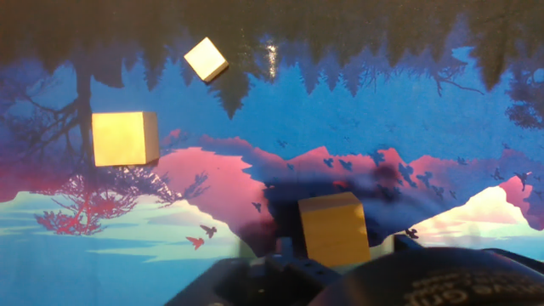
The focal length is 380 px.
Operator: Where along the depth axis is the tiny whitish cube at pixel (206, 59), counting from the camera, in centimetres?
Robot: Depth: 38.2 centimetres.
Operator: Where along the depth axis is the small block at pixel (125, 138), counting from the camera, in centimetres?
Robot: Depth: 36.9 centimetres.
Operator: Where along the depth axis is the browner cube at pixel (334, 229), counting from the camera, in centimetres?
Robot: Depth: 37.2 centimetres.
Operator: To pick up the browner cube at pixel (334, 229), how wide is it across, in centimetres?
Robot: It's about 6.0 centimetres across.
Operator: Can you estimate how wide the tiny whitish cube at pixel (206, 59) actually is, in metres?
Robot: About 0.032 metres, judging by the image.
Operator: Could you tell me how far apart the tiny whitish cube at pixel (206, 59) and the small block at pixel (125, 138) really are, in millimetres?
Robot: 110 millimetres or so.
